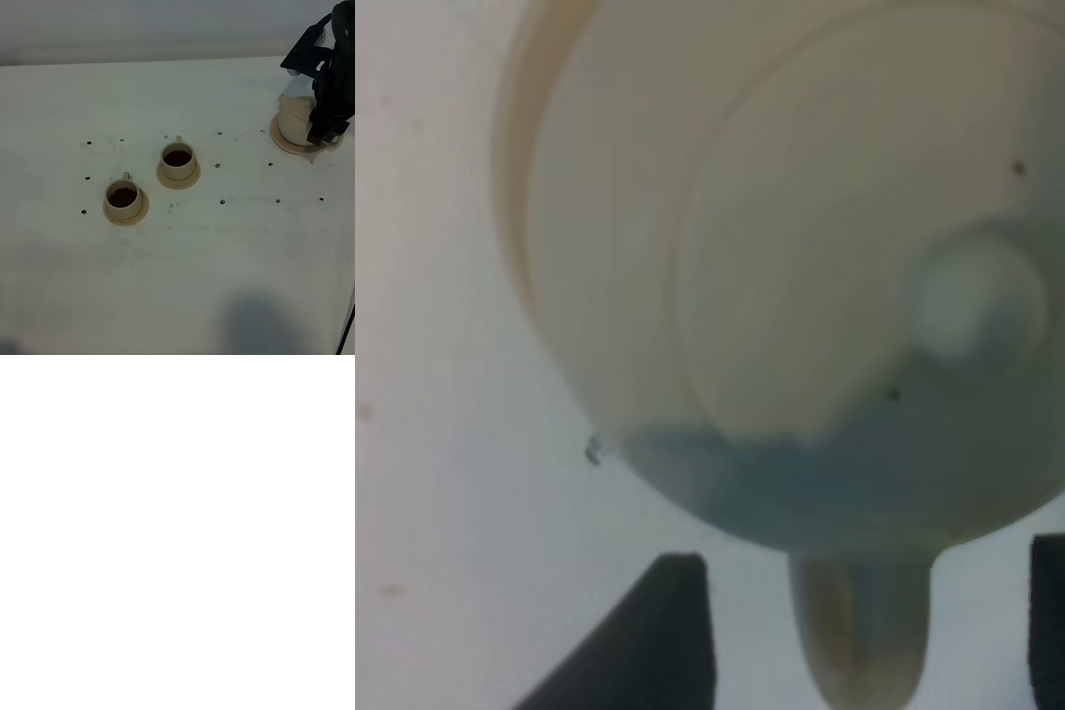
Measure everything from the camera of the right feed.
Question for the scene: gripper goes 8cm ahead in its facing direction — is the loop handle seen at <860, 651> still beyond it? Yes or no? No.
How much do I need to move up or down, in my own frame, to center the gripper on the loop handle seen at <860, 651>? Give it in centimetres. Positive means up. -5
